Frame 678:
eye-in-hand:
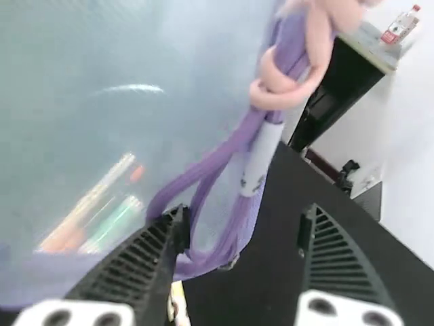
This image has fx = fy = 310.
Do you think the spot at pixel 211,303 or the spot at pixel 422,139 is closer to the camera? The spot at pixel 211,303
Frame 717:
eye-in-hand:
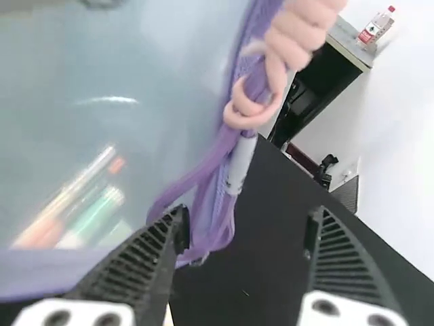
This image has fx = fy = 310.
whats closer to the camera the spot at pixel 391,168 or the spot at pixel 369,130 The spot at pixel 391,168
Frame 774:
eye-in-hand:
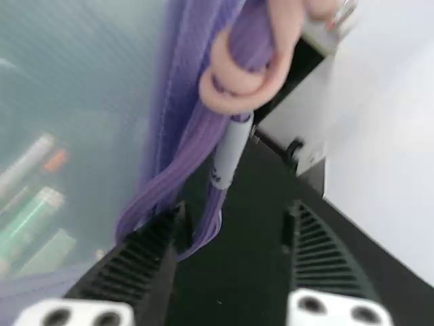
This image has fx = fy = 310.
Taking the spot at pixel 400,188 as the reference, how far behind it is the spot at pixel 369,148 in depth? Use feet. 1 ft
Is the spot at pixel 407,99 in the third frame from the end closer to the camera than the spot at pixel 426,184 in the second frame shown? No
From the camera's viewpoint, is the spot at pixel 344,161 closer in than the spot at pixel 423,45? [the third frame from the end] No
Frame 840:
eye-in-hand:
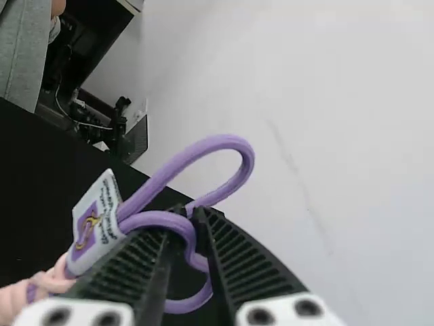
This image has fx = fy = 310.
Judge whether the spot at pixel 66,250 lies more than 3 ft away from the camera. No
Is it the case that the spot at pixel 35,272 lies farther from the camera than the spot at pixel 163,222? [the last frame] Yes
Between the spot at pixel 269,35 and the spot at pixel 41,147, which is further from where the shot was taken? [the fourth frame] The spot at pixel 269,35
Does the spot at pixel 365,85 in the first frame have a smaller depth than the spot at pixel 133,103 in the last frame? Yes
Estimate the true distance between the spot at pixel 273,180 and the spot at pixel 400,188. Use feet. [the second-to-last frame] 2 ft
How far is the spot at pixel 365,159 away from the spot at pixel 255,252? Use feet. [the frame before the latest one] 3 ft
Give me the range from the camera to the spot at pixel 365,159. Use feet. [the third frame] 4 ft
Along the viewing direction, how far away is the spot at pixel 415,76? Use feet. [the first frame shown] 5 ft
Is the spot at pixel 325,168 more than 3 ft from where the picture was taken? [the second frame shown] Yes
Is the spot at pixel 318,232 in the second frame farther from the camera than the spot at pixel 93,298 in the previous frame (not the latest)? Yes
